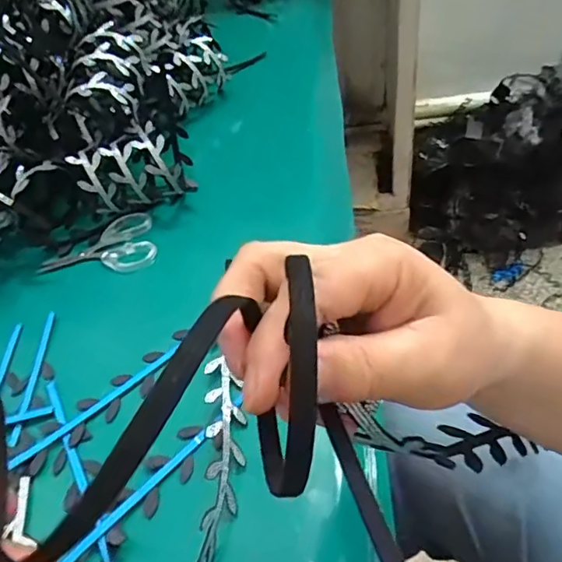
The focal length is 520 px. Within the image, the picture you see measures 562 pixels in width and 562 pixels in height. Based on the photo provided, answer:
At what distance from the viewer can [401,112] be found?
1.22 metres

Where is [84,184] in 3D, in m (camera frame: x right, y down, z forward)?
(-0.189, -0.093, 0.496)

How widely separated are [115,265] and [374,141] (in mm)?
1156

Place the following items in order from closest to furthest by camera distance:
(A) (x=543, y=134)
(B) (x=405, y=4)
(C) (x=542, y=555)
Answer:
(C) (x=542, y=555), (B) (x=405, y=4), (A) (x=543, y=134)

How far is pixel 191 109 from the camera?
2.176 feet

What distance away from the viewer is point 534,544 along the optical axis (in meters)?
0.41

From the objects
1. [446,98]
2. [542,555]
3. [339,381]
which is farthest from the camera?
[446,98]

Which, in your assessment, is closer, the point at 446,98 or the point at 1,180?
the point at 1,180

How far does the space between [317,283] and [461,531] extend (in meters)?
0.38

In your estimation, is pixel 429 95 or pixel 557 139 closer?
pixel 557 139

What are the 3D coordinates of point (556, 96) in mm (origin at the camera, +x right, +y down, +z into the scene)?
(750, -503, 1406)

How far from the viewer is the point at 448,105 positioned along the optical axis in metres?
1.50

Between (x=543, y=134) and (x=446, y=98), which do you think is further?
(x=446, y=98)

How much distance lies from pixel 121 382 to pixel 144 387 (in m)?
0.02

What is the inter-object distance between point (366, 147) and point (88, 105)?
1.02m

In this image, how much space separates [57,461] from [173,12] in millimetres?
602

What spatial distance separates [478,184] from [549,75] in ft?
1.06

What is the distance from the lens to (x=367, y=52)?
139.8 cm

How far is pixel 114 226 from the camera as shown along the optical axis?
52.8 cm

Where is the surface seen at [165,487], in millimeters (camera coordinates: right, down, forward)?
(-78, 140, 351)

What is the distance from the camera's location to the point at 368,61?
140.8 cm

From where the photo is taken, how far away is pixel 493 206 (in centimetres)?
140.6

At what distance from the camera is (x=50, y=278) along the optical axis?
1.642 feet
